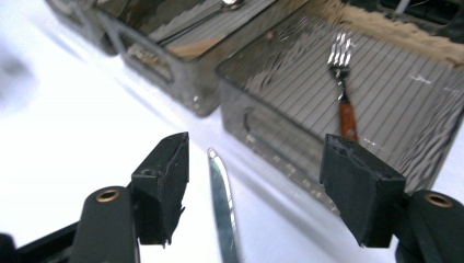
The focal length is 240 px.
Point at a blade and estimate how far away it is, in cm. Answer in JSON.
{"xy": [222, 204], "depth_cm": 19.9}
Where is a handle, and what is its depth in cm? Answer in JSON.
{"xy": [347, 110], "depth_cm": 24.3}
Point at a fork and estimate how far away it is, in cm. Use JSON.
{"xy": [340, 50], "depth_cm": 30.0}
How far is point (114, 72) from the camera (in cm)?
30.1
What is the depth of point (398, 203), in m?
0.066
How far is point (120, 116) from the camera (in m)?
0.260
